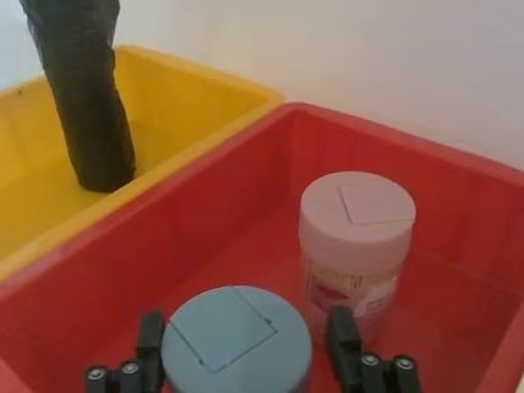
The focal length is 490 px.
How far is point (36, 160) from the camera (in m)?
0.385
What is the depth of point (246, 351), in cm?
15.5
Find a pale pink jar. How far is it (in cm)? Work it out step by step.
Pixel: (355, 214)
Opposite edges: (304, 257), (404, 257)
Apparent size = 404 − 304 = 100 px
Real size ≈ 4.3 cm
Depth = focal length × real size ÷ apparent size = 490 × 4.3 ÷ 100 = 21.1 cm
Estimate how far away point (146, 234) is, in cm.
24.9
